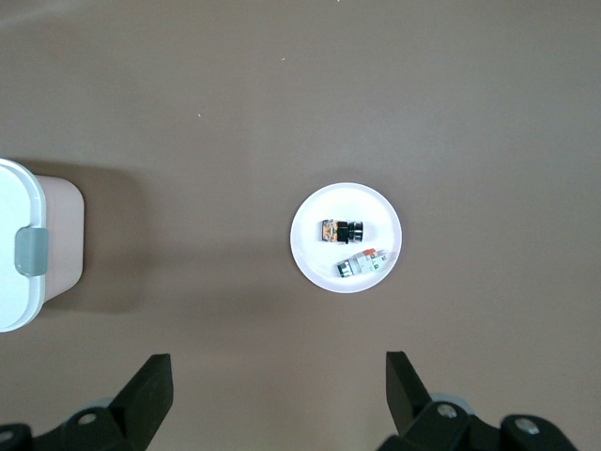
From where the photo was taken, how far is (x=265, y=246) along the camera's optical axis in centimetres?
62.9

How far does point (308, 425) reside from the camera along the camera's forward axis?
2.158ft

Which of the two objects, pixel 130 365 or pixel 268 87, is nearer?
pixel 268 87

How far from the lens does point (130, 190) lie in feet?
2.048

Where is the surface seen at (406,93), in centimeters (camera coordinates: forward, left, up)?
(59.9, -17.1, 22.1)

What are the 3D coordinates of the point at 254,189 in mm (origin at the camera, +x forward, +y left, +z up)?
(620, 82, 64)

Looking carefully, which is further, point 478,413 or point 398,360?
point 478,413

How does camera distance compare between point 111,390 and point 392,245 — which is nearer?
point 392,245

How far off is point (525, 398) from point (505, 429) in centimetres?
69.6

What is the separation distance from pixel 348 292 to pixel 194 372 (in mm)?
314

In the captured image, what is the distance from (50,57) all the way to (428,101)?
63.8 cm

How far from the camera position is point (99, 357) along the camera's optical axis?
0.655 m

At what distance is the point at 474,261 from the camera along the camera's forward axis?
2.042 ft

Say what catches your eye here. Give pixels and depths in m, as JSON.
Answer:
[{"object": "plate", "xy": [310, 245], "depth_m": 0.621}, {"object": "switch", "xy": [341, 230], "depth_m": 0.599}]

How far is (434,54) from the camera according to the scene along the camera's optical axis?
0.592 m

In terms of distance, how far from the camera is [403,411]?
0.402 ft

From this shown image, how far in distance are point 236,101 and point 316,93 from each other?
135 millimetres

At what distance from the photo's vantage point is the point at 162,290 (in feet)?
2.099
